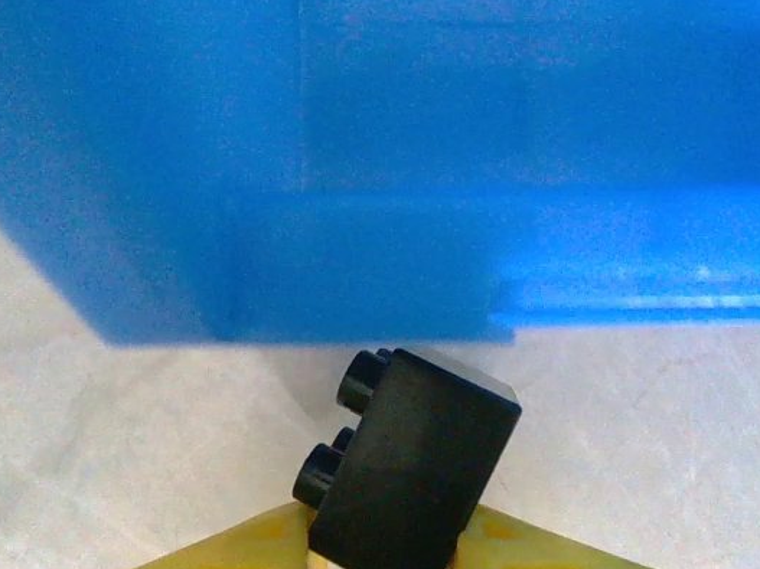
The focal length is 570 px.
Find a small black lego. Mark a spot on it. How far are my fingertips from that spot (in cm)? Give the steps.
Where the fingertips would meet: at (381, 535), depth ≈ 9.3 cm
Small black lego: at (414, 471), depth ≈ 7.7 cm
Ahead = object depth - fingertip depth = 7.7 - 9.3 = -1.6 cm
Right of the fingertips ≈ 0.4 cm
Down from the fingertips ≈ -1.5 cm
Total distance = √(ahead² + right² + down²) = √((-1.6)² + 0.4² + (-1.5)²) = 2.2 cm
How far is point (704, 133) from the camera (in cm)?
10.7
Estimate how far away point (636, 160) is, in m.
0.107
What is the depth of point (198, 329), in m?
0.053
